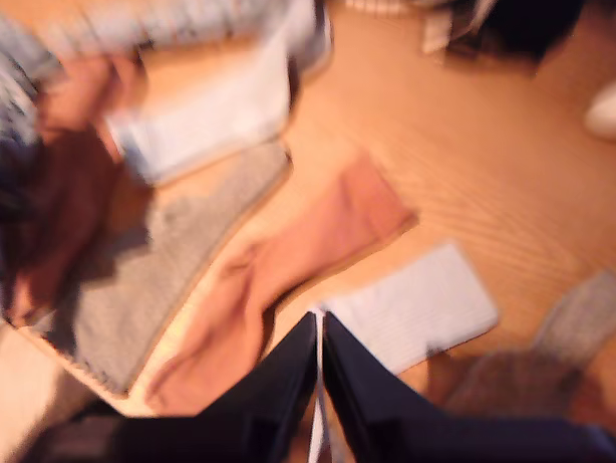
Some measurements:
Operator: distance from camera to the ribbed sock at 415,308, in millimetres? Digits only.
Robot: 351
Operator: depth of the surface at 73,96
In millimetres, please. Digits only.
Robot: 396
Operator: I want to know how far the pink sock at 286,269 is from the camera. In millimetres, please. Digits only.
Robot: 345
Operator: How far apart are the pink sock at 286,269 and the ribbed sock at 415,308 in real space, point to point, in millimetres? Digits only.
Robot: 105
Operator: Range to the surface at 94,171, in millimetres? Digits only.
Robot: 396
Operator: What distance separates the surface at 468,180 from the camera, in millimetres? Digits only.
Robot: 394
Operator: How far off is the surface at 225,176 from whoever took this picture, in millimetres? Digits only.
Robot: 401
